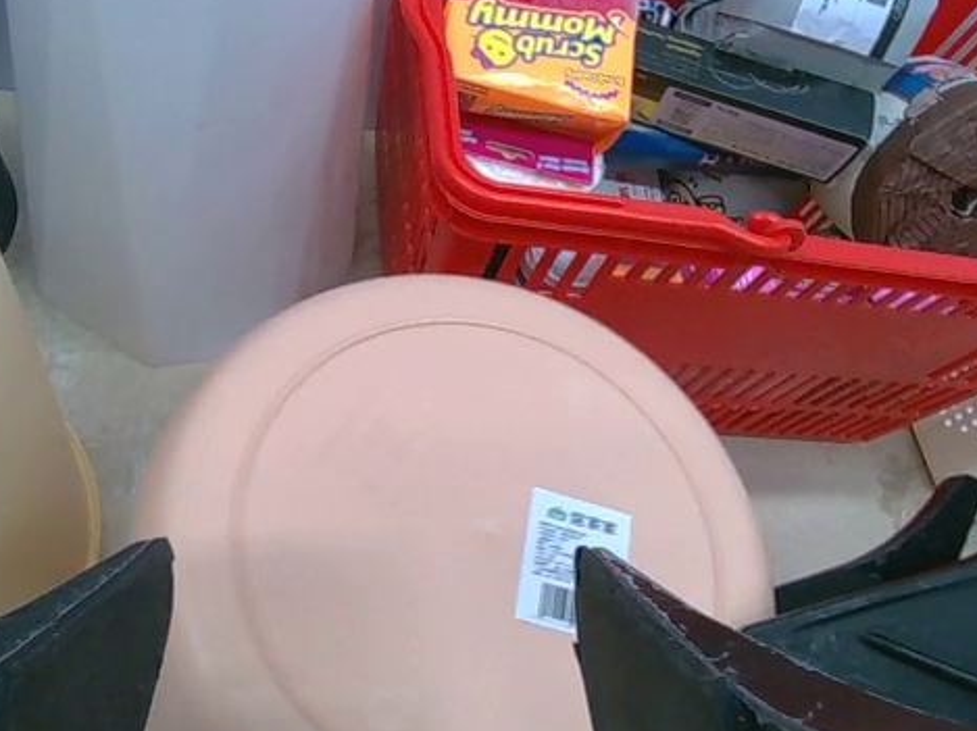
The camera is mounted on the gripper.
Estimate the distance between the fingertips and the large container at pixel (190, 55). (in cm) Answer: approx. 27.8 centimeters
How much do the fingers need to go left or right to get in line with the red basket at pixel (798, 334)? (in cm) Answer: right by 21.9 centimeters
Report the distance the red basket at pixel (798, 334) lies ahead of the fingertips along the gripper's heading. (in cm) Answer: approx. 24.9 centimeters
